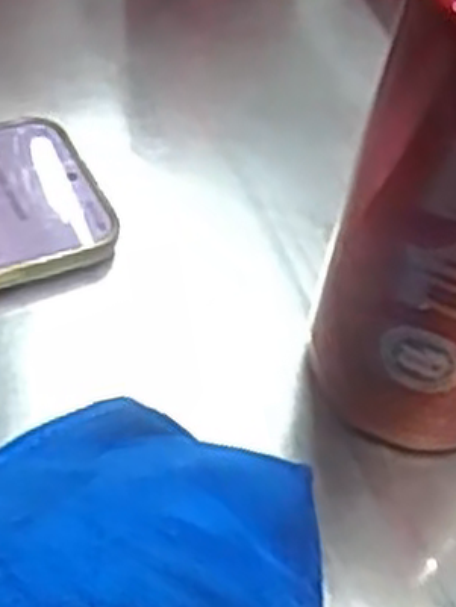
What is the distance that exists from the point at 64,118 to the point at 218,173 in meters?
0.069

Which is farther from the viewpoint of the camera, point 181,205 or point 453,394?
point 181,205

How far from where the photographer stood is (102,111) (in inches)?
18.53

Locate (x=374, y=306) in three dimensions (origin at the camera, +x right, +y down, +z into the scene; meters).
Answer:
(0.045, 0.001, 0.347)

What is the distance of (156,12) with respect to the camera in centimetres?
52.6

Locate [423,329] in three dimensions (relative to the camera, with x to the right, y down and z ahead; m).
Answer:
(0.059, 0.007, 0.340)

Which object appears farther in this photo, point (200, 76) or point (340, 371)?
point (200, 76)

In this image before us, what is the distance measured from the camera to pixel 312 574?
0.345 m

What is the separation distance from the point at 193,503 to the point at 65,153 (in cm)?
17.4

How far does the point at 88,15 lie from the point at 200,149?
124 millimetres

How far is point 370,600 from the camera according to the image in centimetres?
35.7

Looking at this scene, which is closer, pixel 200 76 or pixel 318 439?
pixel 318 439

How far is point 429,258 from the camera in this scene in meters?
0.318

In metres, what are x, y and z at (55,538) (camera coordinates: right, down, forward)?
(-0.046, 0.062, 0.308)

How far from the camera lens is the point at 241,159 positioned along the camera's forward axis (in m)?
0.468

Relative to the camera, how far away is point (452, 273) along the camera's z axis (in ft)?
1.042

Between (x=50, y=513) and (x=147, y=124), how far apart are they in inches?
8.04

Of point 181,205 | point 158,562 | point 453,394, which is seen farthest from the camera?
point 181,205

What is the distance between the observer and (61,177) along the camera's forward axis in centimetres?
43.0

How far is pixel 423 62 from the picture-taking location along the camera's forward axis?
0.992 feet

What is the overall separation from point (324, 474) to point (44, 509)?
10.3 cm

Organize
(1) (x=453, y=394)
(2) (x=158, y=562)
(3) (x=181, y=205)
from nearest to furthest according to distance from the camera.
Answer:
(2) (x=158, y=562) → (1) (x=453, y=394) → (3) (x=181, y=205)

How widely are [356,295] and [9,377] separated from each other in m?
0.122
